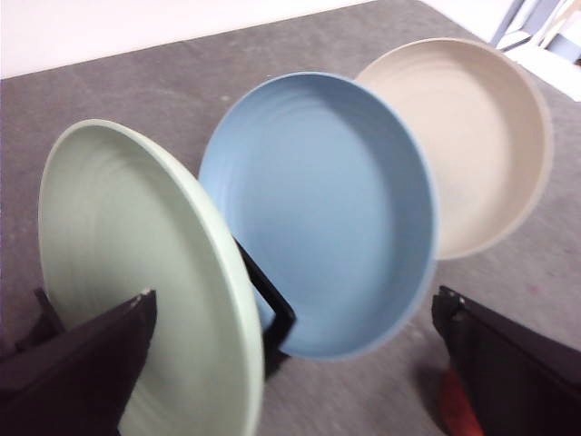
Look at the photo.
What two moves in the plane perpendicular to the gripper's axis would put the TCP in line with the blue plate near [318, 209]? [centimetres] 1.6 to the right, 3.2 down
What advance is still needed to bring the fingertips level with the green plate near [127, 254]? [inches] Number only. 4.5
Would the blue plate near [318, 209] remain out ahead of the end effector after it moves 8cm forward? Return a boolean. true
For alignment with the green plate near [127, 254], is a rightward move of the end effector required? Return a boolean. false
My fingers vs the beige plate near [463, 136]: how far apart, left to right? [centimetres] 15.7 to the right
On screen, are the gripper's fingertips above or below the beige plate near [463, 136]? below
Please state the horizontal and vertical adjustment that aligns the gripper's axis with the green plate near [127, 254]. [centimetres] 10.3 to the left, 3.7 down
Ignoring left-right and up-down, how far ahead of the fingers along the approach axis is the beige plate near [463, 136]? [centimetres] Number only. 27.8
